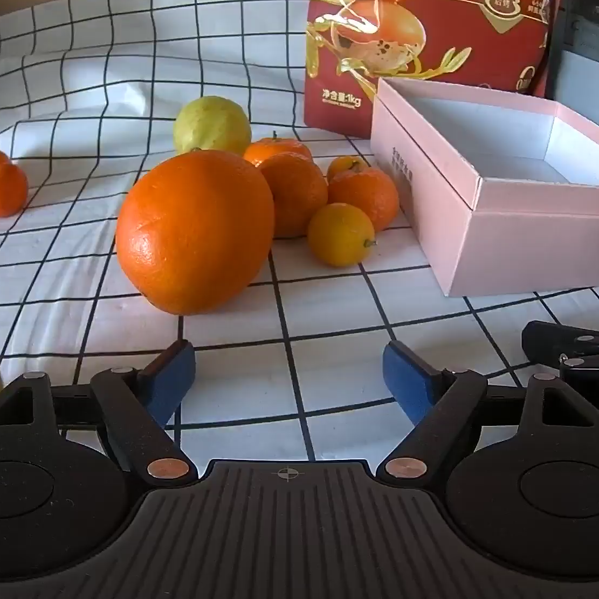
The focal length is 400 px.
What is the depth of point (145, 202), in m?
0.154
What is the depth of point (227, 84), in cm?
36.2
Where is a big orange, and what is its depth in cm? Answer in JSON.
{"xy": [193, 237], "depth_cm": 15.0}
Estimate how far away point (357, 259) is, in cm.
20.2
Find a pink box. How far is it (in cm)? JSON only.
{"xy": [520, 195], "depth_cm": 15.6}
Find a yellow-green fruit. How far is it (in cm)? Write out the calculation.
Position in the image: (211, 121)
Endpoints: (174, 123), (250, 126)
Size in the image = √((250 − 174)² + (126 − 123)²) = 76 px
Physical size ≈ 5.5 cm
Depth = focal length × physical size / size in the image = 400 × 5.5 / 76 = 28.9 cm
